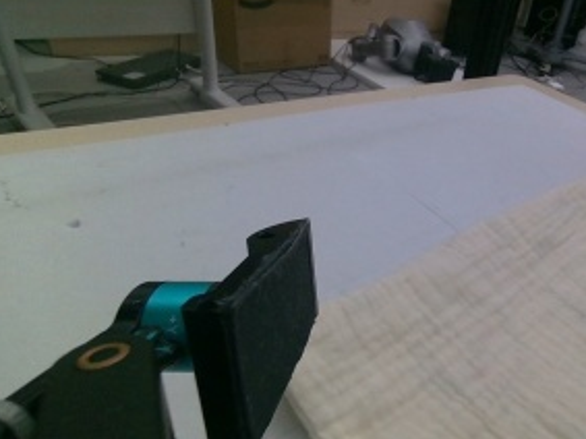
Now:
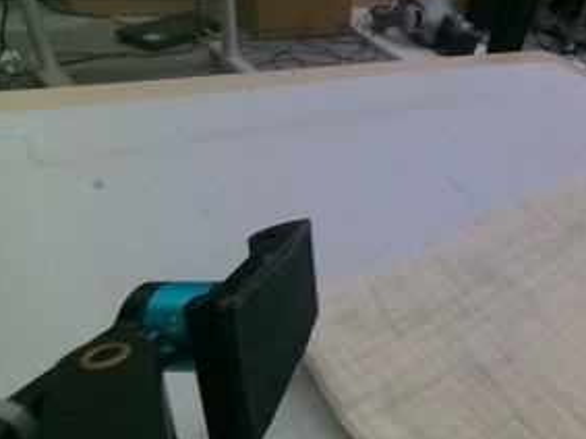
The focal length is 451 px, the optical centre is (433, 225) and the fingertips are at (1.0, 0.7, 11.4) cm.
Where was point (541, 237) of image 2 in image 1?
[510, 254]
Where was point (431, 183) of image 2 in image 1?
[405, 207]
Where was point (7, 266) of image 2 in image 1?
out of view
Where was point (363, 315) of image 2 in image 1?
[336, 338]
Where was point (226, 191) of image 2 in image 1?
[204, 224]
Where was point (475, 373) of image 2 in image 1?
[446, 389]
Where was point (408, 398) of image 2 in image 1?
[381, 416]
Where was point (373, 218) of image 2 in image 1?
[348, 244]
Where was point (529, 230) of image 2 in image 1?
[497, 248]
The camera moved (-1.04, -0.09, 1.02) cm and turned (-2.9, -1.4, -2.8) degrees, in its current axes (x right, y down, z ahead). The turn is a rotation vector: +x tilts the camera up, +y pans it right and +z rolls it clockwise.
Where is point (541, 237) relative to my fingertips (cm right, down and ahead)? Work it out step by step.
In image 1: (510, 254)
Lens distortion: small
With the camera's turn undone = (510, 254) rotated by (2.9, 1.4, 2.8) degrees = (520, 235)
Shift in x = 520 - 541 = -21 px
Pixels from centre = 520 - 433 = 87 px
Depth = (focal length * move right - pixels from centre * move ahead) / shift = (451 * (-1.04) - 87 * 1.02) / (-21) = (-469.04 - 88.74) / (-21) = -557.78 / (-21) = 26.6 cm
Right of the camera = (x - centre x) * depth / focal length = (541 - 433) * 26.6 / 451 = 6.4 cm
Down from the camera = (y - centre y) * depth / focal length = (237 - 225) * 26.6 / 451 = 0.7 cm
From the fingertips = (right, down, depth) - fingertips = (6.4, 0.7, 26.6) - (1.0, 0.7, 11.4) = (5.4, 0.0, 15.2) cm
Between the fingers? no
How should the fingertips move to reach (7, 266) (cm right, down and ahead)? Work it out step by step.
In image 1: out of view, so can't triangulate
Depth by eye ~ 18.7 cm
Right of the camera = (x - centre x) * depth / focal length = (7 - 433) * 18.7 / 451 = -17.7 cm
Down from the camera = (y - centre y) * depth / focal length = (266 - 225) * 18.7 / 451 = 1.7 cm
From the fingertips = (right, down, depth) - fingertips = (-17.7, 1.7, 18.7) - (1.0, 0.7, 11.4) = (-18.7, 1.0, 7.3) cm
Between the fingers? no
